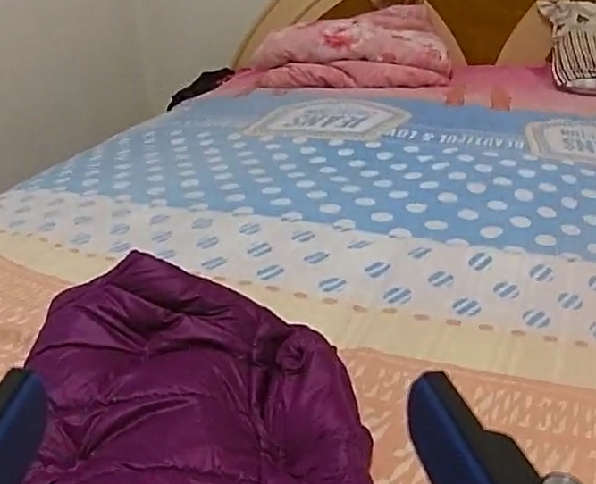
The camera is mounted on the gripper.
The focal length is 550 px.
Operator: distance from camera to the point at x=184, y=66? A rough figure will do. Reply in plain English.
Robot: The depth is 2328mm.
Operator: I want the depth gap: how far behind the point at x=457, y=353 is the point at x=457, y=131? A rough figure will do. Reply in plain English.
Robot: The gap is 602mm.
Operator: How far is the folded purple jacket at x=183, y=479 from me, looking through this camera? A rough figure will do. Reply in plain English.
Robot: The camera is 255mm from the folded purple jacket at x=183, y=479.
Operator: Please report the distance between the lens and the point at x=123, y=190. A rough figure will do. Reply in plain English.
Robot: About 884mm from the camera.
